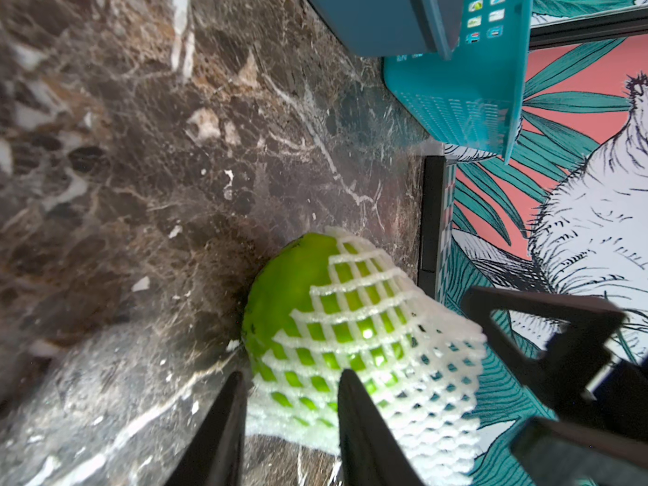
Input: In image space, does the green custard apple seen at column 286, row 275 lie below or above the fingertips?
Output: Above
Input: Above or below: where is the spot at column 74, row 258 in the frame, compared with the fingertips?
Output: Above
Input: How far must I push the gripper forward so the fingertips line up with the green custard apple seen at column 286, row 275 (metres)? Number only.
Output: 0.039
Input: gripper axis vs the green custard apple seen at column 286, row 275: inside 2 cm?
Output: Yes
